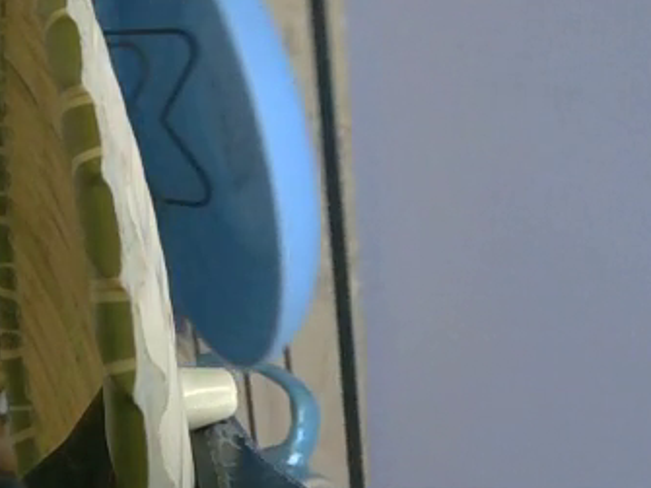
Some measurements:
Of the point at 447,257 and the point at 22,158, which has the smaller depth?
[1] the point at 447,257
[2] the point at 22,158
[2] the point at 22,158
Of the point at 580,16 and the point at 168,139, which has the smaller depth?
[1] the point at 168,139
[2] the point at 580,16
[1] the point at 168,139
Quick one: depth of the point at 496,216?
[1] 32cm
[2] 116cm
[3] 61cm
[3] 61cm
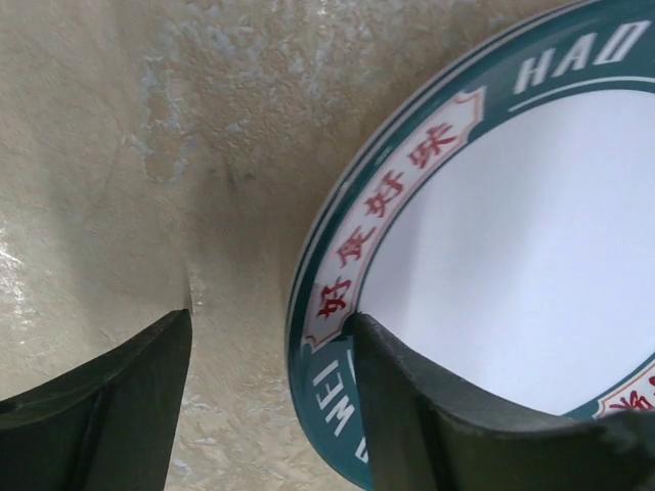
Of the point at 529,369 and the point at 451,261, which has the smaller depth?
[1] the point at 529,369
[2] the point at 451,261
[2] the point at 451,261
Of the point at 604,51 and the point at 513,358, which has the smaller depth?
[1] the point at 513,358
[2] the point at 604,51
[2] the point at 604,51
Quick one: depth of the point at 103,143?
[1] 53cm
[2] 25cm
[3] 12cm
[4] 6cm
[3] 12cm
